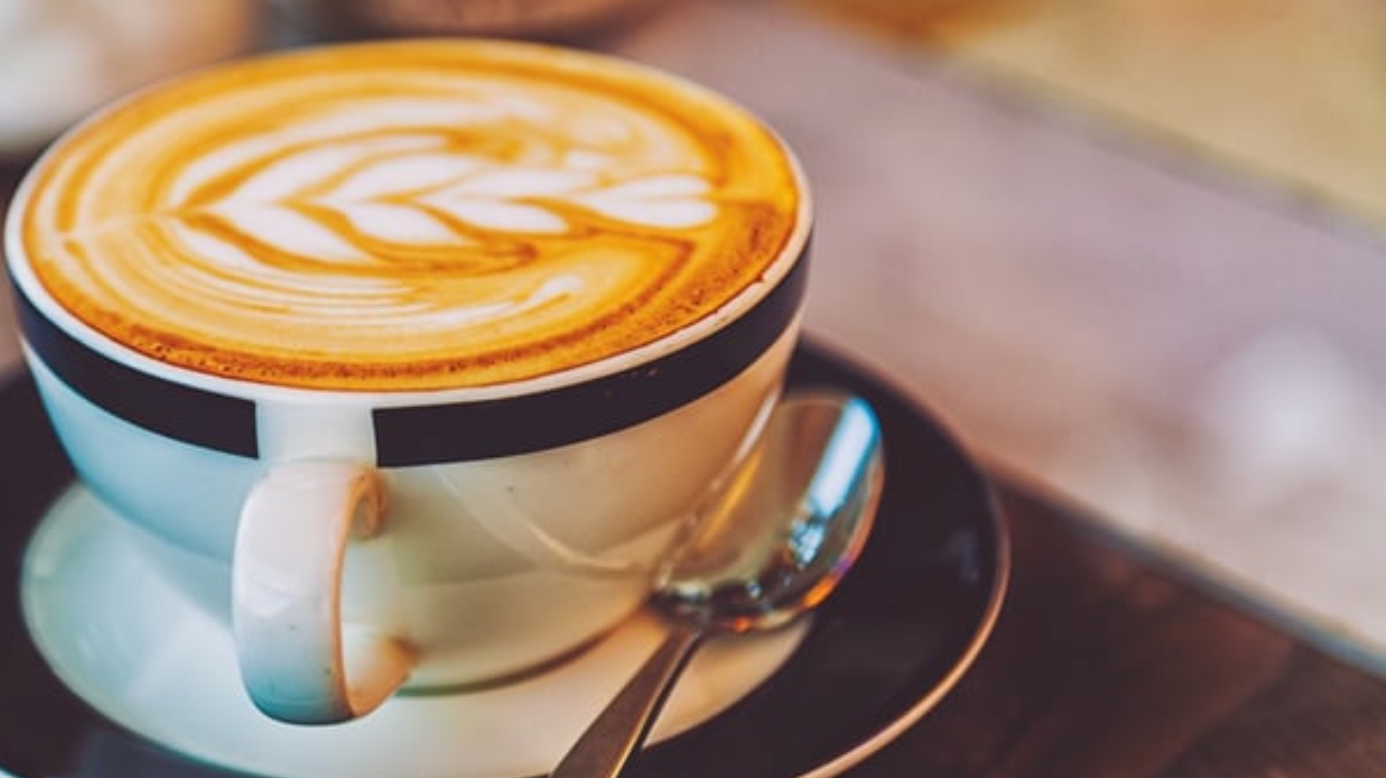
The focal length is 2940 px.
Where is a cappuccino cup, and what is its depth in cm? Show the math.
Location: (409, 347)
Edges: (40, 382), (799, 305)
Size in pixels = sqrt((799 - 40)^2 + (382 - 305)^2) = 763 px
Actual size: about 9.5 cm
Distance from the camera = focal length * actual size / size in pixels = 2940 * 9.5 / 763 = 36.6 cm
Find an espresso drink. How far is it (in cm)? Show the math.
Location: (405, 217)
Edges: (15, 238), (795, 196)
Size in pixels = sqrt((795 - 15)^2 + (238 - 196)^2) = 781 px
Actual size: about 10.3 cm
Distance from the camera = focal length * actual size / size in pixels = 2940 * 10.3 / 781 = 38.8 cm
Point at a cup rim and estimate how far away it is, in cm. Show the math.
Location: (421, 393)
Edges: (24, 296), (811, 233)
Size in pixels = sqrt((811 - 24)^2 + (296 - 233)^2) = 790 px
Actual size: about 9.7 cm
Distance from the camera = focal length * actual size / size in pixels = 2940 * 9.7 / 790 = 36.1 cm
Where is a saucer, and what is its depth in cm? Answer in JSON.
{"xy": [419, 772], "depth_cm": 36.1}
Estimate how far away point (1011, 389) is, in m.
0.485
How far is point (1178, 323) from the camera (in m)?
0.503
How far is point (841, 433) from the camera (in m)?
0.406
